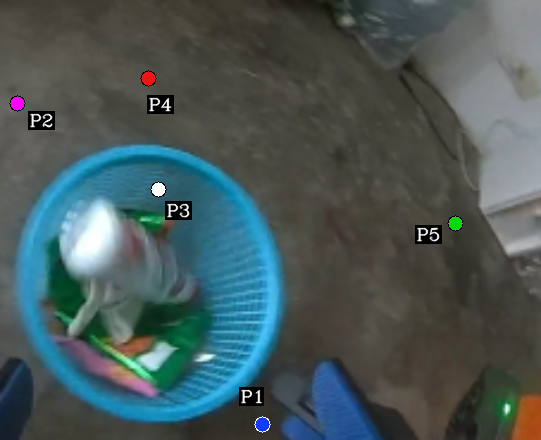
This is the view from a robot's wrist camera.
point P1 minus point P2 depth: 104 millimetres
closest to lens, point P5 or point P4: point P4
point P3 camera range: 453 millimetres
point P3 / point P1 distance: 416 millimetres
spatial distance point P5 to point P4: 938 millimetres
